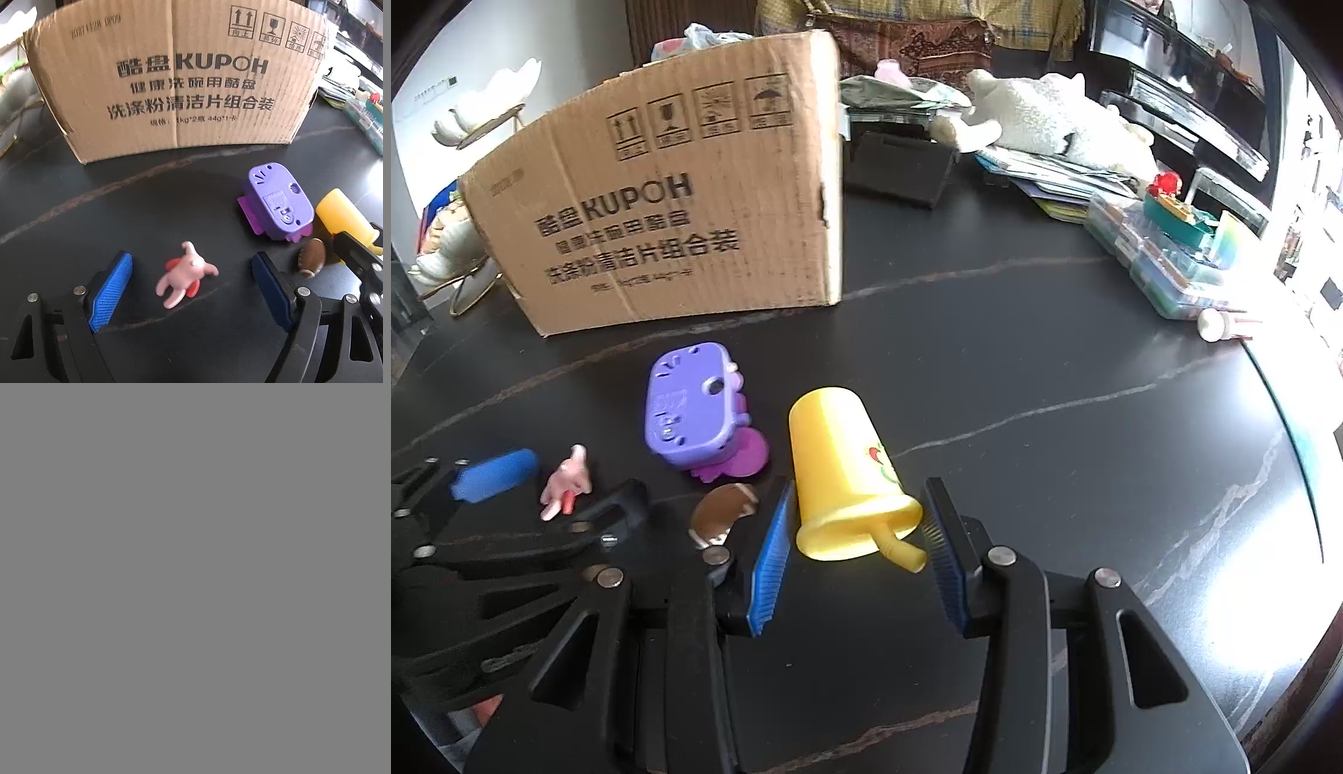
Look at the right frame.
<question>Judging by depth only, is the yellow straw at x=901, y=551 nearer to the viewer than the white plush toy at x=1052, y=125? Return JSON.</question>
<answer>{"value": true}</answer>
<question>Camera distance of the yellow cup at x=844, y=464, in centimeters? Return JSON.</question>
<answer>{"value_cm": 10.6}</answer>
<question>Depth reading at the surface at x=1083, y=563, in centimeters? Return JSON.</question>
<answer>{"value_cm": 12.1}</answer>
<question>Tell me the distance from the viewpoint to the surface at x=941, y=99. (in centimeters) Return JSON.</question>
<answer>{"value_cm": 28.6}</answer>
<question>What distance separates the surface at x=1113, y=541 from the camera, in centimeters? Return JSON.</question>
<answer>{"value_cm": 12.5}</answer>
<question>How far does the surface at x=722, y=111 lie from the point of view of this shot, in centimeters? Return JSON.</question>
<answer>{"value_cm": 11.0}</answer>
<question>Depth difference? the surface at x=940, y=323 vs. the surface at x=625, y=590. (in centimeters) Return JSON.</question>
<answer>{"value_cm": 14.6}</answer>
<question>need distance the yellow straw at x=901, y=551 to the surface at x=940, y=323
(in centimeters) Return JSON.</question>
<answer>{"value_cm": 14.3}</answer>
